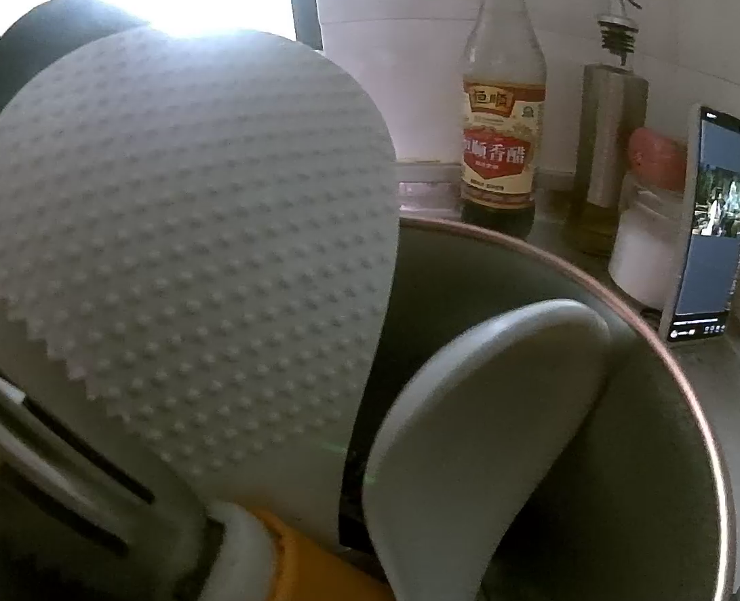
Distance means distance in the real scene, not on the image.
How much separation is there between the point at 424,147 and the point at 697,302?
0.267 meters

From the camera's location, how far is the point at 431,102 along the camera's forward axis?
1.131 feet

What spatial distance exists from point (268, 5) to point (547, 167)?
1.223ft

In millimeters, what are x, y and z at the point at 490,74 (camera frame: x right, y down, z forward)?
(88, -168, 265)

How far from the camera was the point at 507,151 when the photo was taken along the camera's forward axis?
29.0 centimetres

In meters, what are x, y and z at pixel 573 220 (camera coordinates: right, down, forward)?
(0.184, -0.077, 0.343)

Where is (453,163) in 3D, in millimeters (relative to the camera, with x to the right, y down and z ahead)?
(79, -131, 378)

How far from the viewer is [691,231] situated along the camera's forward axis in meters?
0.200

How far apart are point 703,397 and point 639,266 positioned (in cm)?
10.7

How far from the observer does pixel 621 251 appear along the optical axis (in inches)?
11.07

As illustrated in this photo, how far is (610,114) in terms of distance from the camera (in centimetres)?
27.2

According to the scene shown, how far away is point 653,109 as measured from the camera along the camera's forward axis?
0.895ft

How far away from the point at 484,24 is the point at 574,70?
10.4 cm

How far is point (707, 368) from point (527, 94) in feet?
0.761

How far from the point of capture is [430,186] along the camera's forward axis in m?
0.385

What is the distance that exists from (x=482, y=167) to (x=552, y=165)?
0.346ft

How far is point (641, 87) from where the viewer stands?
0.819 ft

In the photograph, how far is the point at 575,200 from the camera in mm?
339
